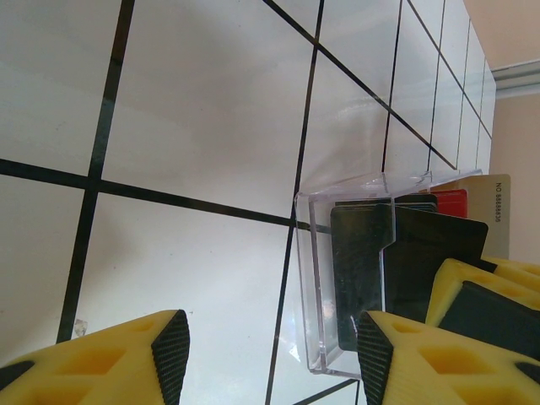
Q: How far is pixel <261, 224> from where the picture was taken (centimeters)? Digits only.
A: 15.9
Q: Please report the distance between the lens and pixel <448, 309>. Answer in centimeters. Digits only.
A: 13.7
Q: how far apart pixel <197, 54> and pixel <324, 229>
Answer in centimeters. Digits only.
A: 11.6
Q: Am I right that pixel <197, 54> is closer to the camera than pixel <328, 123>, or not? Write 1 for yes and 0 for no.
A: 1
Q: Compare the depth of pixel <97, 363> and pixel <324, 229>. Which is farther?
A: pixel <324, 229>
Q: Quick one: depth of pixel <16, 258> (centimeters)? Digits only.
A: 8.9
Q: how far apart pixel <328, 123> and pixel <97, 363>
Answer in centimeters. Digits only.
A: 16.6
